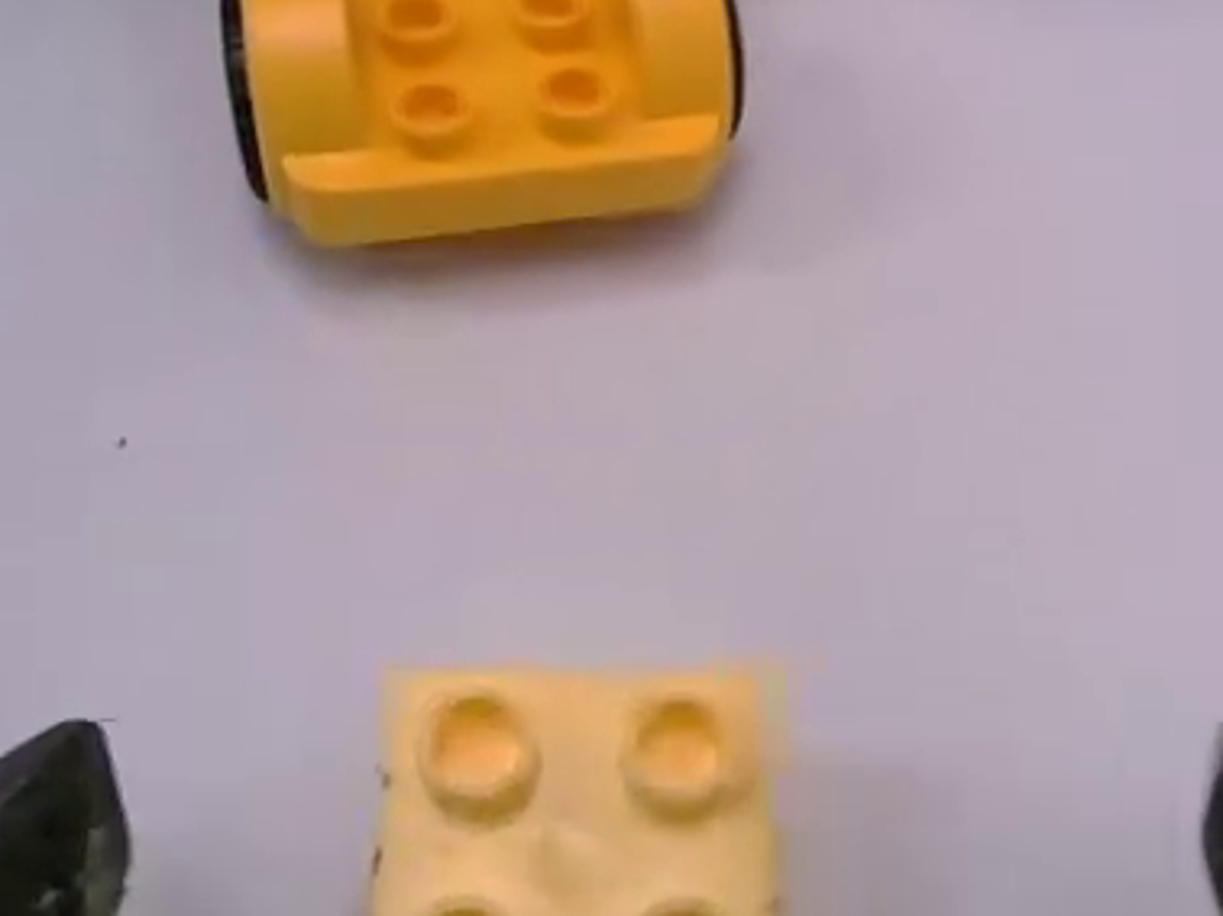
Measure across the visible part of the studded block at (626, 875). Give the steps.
Real size ≈ 3.1 cm
Edges: (373, 875), (778, 875)
Size in the image = 778 − 373 = 405 px
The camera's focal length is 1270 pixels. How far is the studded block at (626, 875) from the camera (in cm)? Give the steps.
Distance = focal length × real size / size in the image = 1270 × 3.1 / 405 = 9.7 cm
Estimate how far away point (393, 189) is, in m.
0.142
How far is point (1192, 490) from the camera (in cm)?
14.9
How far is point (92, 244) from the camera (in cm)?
15.9
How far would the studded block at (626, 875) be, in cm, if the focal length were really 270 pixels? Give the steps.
Distance = focal length × real size / size in the image = 270 × 3.1 / 405 = 2.1 cm
